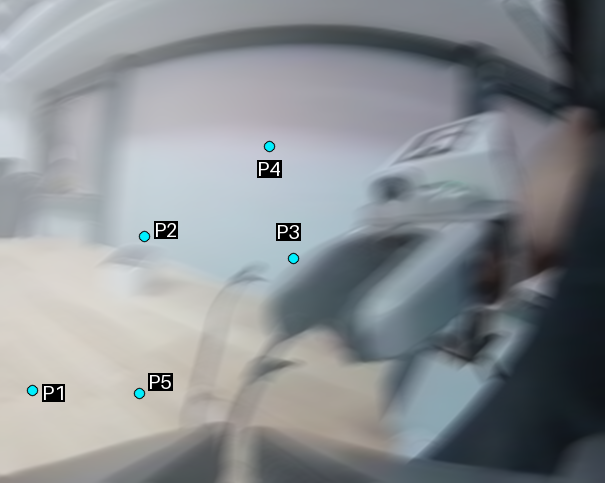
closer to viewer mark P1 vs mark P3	mark P1
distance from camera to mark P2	1248 mm
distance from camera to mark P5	195 mm
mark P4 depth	1104 mm
